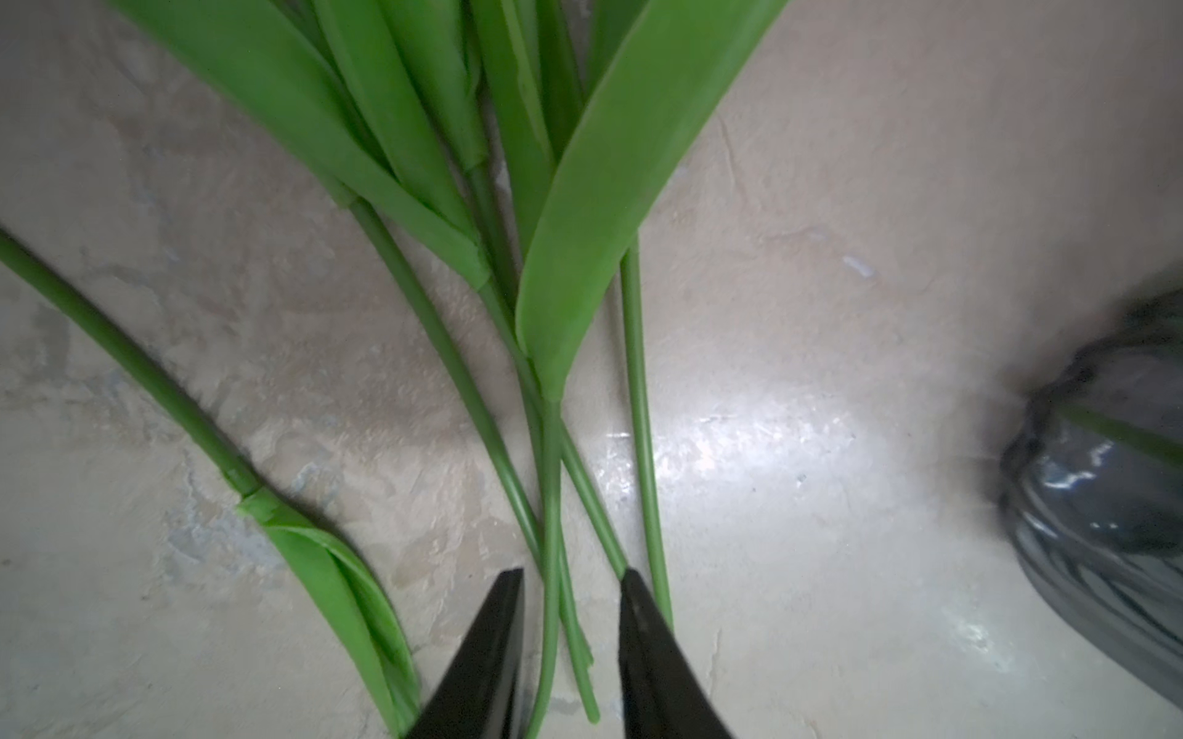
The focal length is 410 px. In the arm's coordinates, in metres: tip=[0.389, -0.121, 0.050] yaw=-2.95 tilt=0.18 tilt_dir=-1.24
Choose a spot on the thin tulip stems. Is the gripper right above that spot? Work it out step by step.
Thin tulip stems: at (549, 488)
Going straight down, the gripper lands at: (567, 506)
Offset right in the image ≈ -0.005 m
Offset up in the image ≈ 0.007 m
Image right, in the arm's axes = (cos(yaw), sin(yaw)) = (cos(-2.95), sin(-2.95)) = (-0.982, -0.190)
Image up, in the arm's axes = (-sin(yaw), cos(yaw)) = (0.190, -0.982)
Move = offset right * image right + offset up * image up = -0.005 * (-0.982, -0.190) + 0.007 * (0.190, -0.982) = (0.006, -0.006) m
New position = tip + move = (0.389, -0.121) + (0.006, -0.006) = (0.395, -0.127) m
Length of the move = sqrt(0.006^2 + (-0.006)^2) = 0.008 m
Lined up (within 0.02 m)? 0.008 < 0.02, so yes
